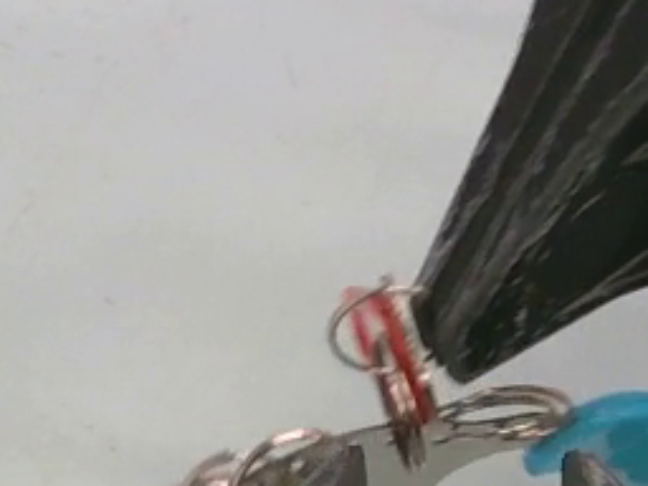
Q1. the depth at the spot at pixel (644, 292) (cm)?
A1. 43 centimetres

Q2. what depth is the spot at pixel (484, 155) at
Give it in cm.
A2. 14 centimetres

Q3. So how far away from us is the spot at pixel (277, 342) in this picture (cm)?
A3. 45 centimetres

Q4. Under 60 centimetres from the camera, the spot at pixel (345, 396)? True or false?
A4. true

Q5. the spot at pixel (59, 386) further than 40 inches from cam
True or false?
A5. false

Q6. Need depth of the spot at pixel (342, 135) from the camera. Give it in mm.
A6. 520 millimetres

